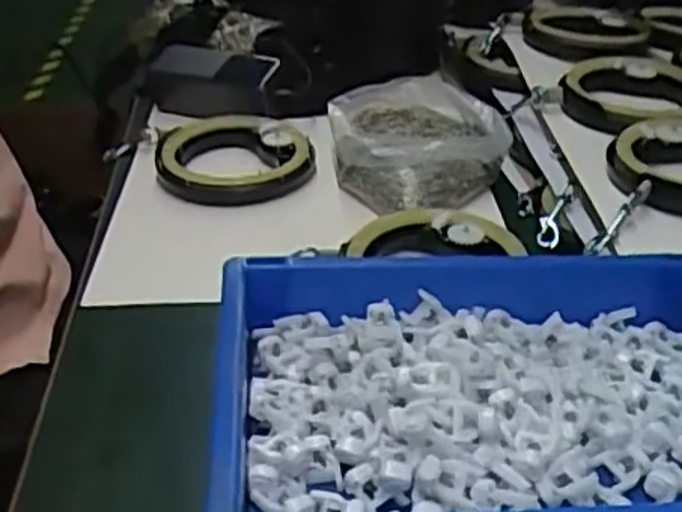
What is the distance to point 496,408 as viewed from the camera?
43.7 cm

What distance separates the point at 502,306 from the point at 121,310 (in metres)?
0.255

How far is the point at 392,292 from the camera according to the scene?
0.497 m

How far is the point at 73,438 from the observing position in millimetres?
476

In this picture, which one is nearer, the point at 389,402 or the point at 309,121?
the point at 389,402

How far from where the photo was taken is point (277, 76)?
790 millimetres

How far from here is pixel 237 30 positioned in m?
0.885

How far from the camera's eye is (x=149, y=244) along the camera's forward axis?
2.807 feet

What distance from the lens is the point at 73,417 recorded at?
49.2 centimetres

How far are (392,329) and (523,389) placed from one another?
0.082 m

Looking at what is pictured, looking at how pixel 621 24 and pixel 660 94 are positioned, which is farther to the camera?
pixel 621 24

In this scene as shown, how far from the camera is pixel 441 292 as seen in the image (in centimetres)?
50.3

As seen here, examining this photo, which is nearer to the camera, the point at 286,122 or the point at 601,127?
the point at 601,127

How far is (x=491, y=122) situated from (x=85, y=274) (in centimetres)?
48.9

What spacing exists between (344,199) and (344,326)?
230 mm

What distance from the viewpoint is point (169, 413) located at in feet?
1.584

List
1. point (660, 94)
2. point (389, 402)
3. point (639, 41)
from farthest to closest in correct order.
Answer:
point (639, 41)
point (660, 94)
point (389, 402)

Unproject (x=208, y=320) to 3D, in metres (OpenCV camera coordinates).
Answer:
(-0.086, 0.041, 0.552)

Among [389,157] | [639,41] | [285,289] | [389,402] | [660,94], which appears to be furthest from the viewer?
[639,41]

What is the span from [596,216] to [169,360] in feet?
1.069

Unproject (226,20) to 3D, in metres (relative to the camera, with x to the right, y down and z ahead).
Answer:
(-0.117, -0.242, 0.871)

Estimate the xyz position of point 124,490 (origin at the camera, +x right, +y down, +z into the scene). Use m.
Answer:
(-0.112, 0.121, 0.441)

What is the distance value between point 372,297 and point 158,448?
0.479ft
